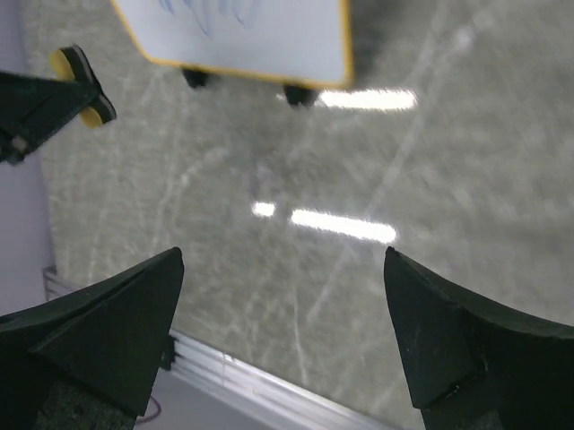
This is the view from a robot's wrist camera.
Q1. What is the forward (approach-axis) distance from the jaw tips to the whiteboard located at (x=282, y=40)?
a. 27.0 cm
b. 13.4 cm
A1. a. 27.0 cm

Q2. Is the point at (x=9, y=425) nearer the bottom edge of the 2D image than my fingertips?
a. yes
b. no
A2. a. yes

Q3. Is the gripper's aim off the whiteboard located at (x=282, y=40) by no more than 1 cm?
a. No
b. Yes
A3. a. No

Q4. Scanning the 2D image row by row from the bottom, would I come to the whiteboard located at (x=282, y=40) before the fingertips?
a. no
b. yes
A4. a. no

